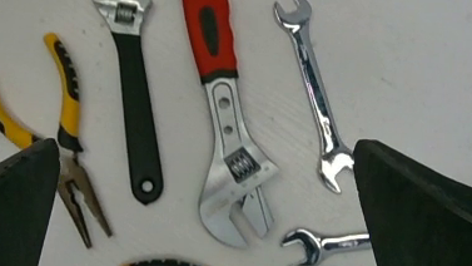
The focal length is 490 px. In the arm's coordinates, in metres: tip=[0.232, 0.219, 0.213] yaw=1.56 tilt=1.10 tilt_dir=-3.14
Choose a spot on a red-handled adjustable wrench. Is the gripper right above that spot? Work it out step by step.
Red-handled adjustable wrench: pixel (242, 167)
Where the gripper would land: (218, 184)
Offset right in the image ≈ 0.017 m
Offset up in the image ≈ 0.011 m
Image right, in the arm's axes = (cos(yaw), sin(yaw)) = (cos(1.56), sin(1.56)) = (0.011, 1.000)
Image up, in the arm's axes = (-sin(yaw), cos(yaw)) = (-1.000, 0.011)
Move = offset right * image right + offset up * image up = 0.017 * (0.011, 1.000) + 0.011 * (-1.000, 0.011) = (-0.011, 0.017) m
Goal = tip + move = (0.232, 0.219) + (-0.011, 0.017) = (0.221, 0.236) m
Length of the move = sqrt((-0.011)^2 + 0.017^2) = 0.02025 m
Lined up (within 0.02 m)? 0.02025 >= 0.02, so no
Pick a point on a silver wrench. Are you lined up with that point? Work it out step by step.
Silver wrench: pixel (336, 154)
Where the gripper would land: (218, 184)
Offset right in the image ≈ 0.087 m
Offset up in the image ≈ 0.020 m
Image right, in the arm's axes = (cos(yaw), sin(yaw)) = (cos(1.56), sin(1.56)) = (0.011, 1.000)
Image up, in the arm's axes = (-sin(yaw), cos(yaw)) = (-1.000, 0.011)
Move = offset right * image right + offset up * image up = 0.087 * (0.011, 1.000) + 0.020 * (-1.000, 0.011) = (-0.019, 0.087) m
Goal = tip + move = (0.232, 0.219) + (-0.019, 0.087) = (0.213, 0.306) m
Length of the move = sqrt((-0.019)^2 + 0.087^2) = 0.089 m
Lined up (within 0.02 m)? 0.089 >= 0.02, so no
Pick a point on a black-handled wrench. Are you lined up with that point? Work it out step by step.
Black-handled wrench: pixel (124, 9)
Where the gripper would land: (218, 184)
Offset right in the image ≈ -0.072 m
Offset up in the image ≈ 0.135 m
Image right, in the arm's axes = (cos(yaw), sin(yaw)) = (cos(1.56), sin(1.56)) = (0.011, 1.000)
Image up, in the arm's axes = (-sin(yaw), cos(yaw)) = (-1.000, 0.011)
Move = offset right * image right + offset up * image up = -0.072 * (0.011, 1.000) + 0.135 * (-1.000, 0.011) = (-0.136, -0.071) m
Goal = tip + move = (0.232, 0.219) + (-0.136, -0.071) = (0.096, 0.148) m
Length of the move = sqrt((-0.136)^2 + (-0.071)^2) = 0.153 m
Lined up (within 0.02 m)? 0.153 >= 0.02, so no
